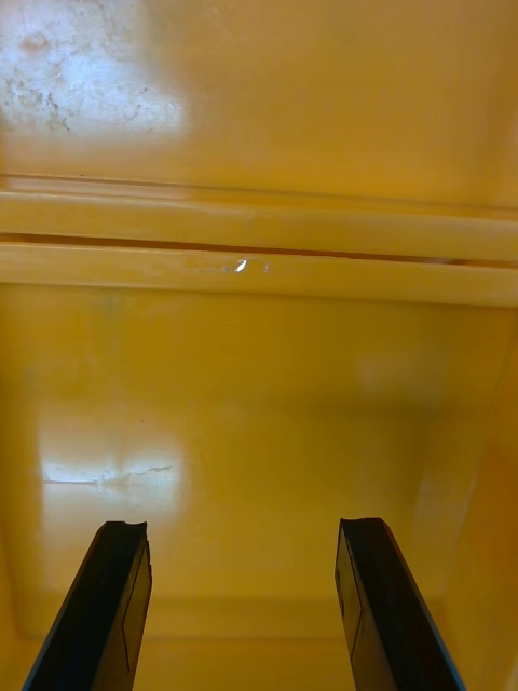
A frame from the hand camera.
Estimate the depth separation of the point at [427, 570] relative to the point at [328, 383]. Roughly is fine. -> 2 in.
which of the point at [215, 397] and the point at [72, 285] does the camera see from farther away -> The point at [215, 397].
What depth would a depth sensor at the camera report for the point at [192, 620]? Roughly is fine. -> 12 in.
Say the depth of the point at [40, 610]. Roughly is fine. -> 12 in.
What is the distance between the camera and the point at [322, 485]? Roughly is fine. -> 10 in.
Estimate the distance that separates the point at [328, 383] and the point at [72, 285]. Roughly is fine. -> 6 in.
